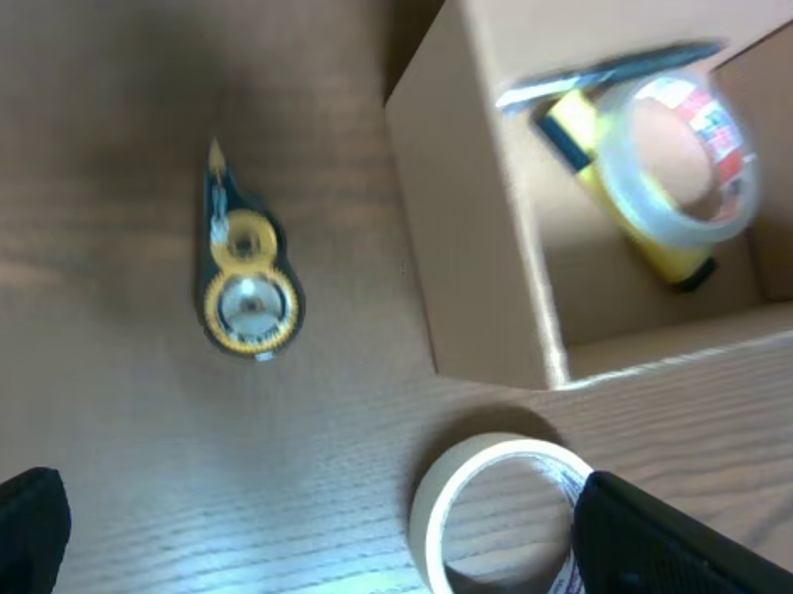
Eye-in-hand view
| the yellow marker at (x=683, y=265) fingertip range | 0.256 m |
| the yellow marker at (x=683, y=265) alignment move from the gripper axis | right 0.180 m, then down 0.028 m |
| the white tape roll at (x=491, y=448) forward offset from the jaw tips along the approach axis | 0.117 m |
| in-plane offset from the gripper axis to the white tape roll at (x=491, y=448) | right 0.077 m, then down 0.089 m |
